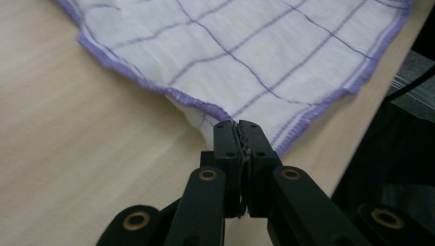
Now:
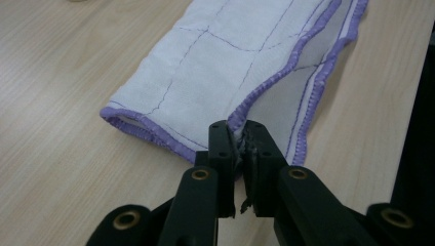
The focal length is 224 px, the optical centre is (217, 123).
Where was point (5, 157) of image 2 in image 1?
out of view
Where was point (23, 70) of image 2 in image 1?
out of view
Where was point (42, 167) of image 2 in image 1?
out of view
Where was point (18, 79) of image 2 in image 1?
out of view
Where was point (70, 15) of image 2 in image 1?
out of view
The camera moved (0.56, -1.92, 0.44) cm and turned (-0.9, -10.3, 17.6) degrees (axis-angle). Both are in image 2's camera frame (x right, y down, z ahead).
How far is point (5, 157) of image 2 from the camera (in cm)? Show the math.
Match in image 1: out of view, so can't triangulate
Depth by eye: about 16.1 cm
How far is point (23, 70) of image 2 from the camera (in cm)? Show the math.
Match in image 1: out of view, so can't triangulate
Depth by eye: about 20.6 cm
